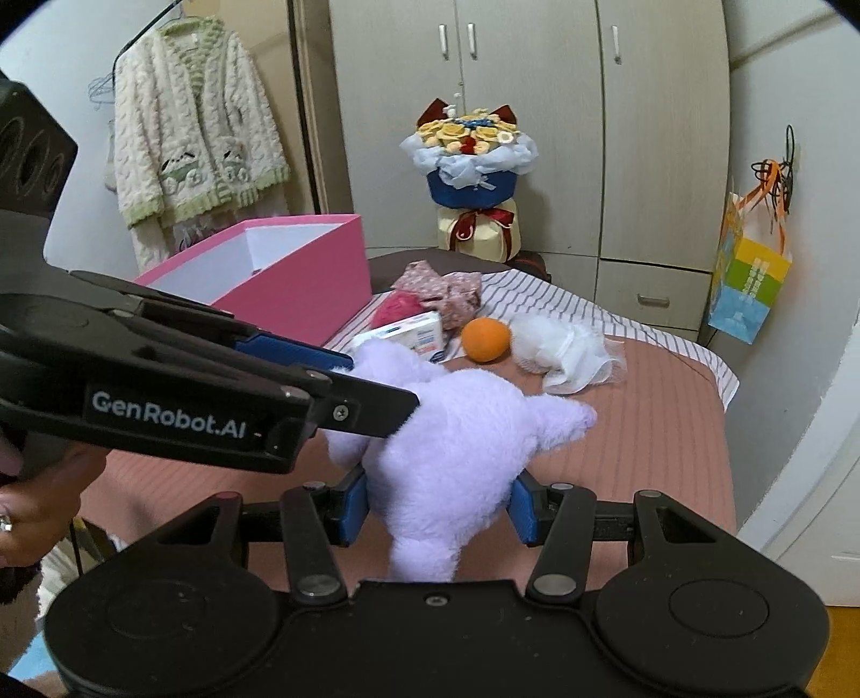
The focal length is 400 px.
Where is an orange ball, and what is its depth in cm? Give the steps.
Position in the image: (485, 337)
Endpoints: (485, 318), (485, 362)
Span in pixels = 362 - 318 = 44 px
Physical span ≈ 3.9 cm
Distance = focal length * physical span / span in pixels = 400 * 3.9 / 44 = 35.5 cm
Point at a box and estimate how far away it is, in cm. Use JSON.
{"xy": [294, 277], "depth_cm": 34.5}
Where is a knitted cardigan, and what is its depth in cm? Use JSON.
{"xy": [198, 144], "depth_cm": 83.4}
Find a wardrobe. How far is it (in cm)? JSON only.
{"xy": [619, 88], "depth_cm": 69.8}
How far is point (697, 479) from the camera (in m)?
0.241
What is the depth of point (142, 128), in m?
0.678
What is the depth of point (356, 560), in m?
0.215
